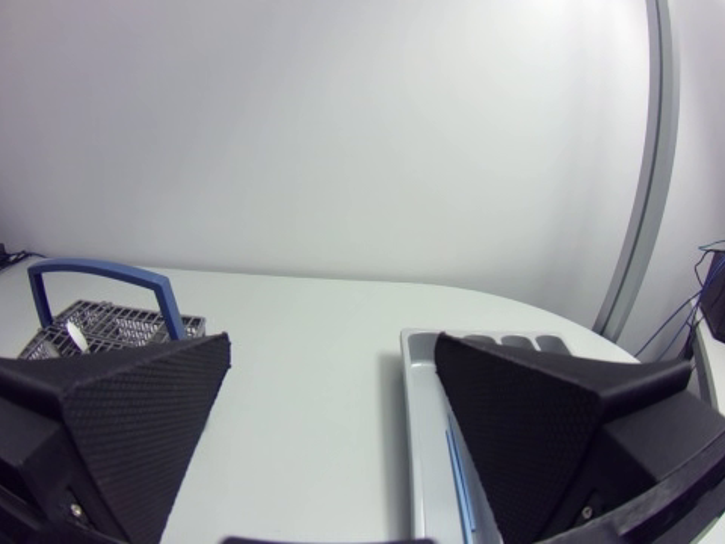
### Checking: how far is the spot at pixel (278, 299) from the spot at pixel (166, 58)?
A. 0.57 meters
B. 0.18 meters
C. 0.32 meters
A

### Is the spot at pixel (138, 139) less than 1 meter out from the lens?
A. No
B. Yes
B

### Determine the distance from the spot at pixel (147, 319) to the spot at pixel (274, 70).
A. 2.44 meters
B. 0.24 meters
C. 1.12 meters
D. 0.51 meters
D

### Given the spot at pixel (382, 213) and the spot at pixel (147, 319), return the one farther from the camera.
A. the spot at pixel (147, 319)
B. the spot at pixel (382, 213)
B

### How far is the spot at pixel (138, 139) from the spot at pixel (571, 195)?
A. 0.63 meters
B. 0.23 meters
C. 1.03 meters
D. 0.38 meters
C

### Range to the spot at pixel (571, 195)?
A. 1.11 meters
B. 0.73 meters
B

### the camera and the spot at pixel (278, 299) less than 1.6 meters apart?
A. No
B. Yes
B

### Under 0.25 meters from the camera, the spot at pixel (274, 70)?
A. Yes
B. No
B

